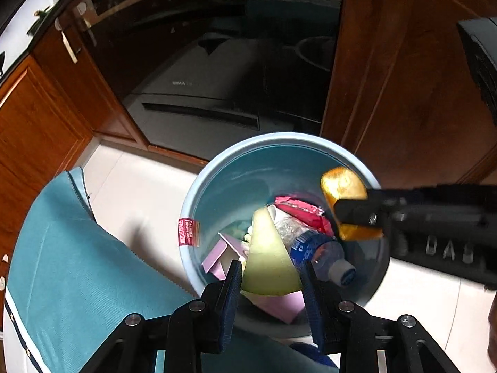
> On which side should I place a label so it stays clear of the orange peel, left or right?
Left.
> If a second camera were placed far out along the first camera's view direction, facing back at it, which object would it see as closer, the pale green melon rind or the red wrapper?
The red wrapper.
> If you stood where the camera is, facing the same way, which way, left or right, would you turn your head to look straight at the orange peel?
Right.
